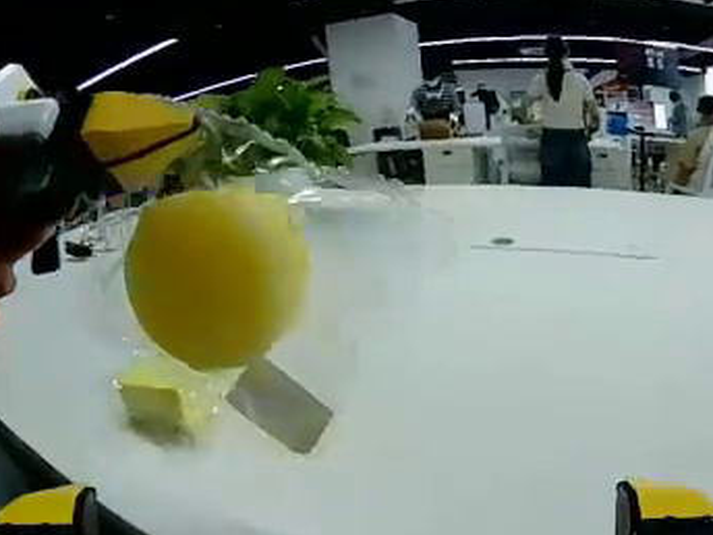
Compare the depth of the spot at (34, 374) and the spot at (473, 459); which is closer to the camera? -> The spot at (473, 459), it seems.
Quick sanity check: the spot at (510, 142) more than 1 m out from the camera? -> Yes.
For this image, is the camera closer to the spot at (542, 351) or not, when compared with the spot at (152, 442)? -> No.
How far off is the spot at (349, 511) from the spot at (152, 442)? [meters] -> They're about 0.166 m apart.
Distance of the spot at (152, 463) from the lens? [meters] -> Around 0.264 m.
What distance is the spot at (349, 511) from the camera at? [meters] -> The spot at (349, 511) sits about 0.218 m away.
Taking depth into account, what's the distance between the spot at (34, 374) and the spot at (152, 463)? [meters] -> Somewhere around 0.271 m.
